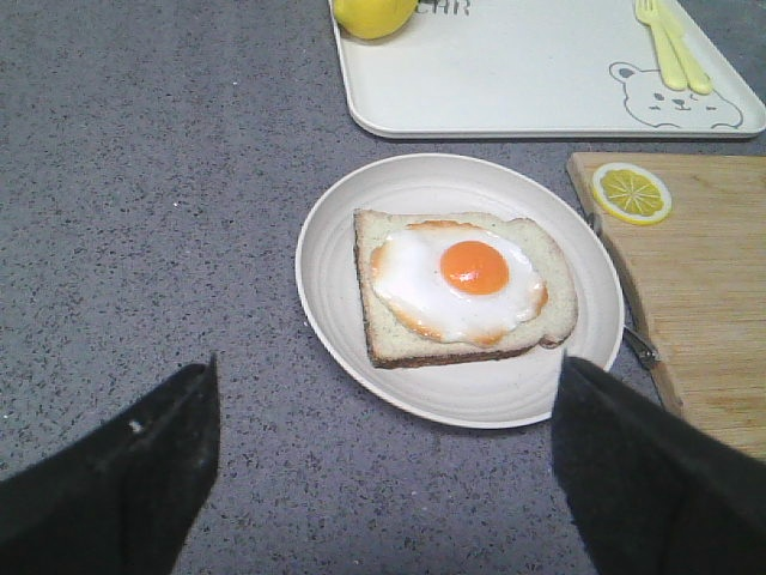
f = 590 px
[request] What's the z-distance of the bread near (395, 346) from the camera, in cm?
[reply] 32.3 cm.
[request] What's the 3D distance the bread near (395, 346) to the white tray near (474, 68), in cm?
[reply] 30.2 cm.
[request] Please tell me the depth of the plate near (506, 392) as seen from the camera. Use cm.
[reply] 33.2 cm.
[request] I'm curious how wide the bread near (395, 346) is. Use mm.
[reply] 133 mm.
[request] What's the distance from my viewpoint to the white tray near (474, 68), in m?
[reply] 0.520 m.
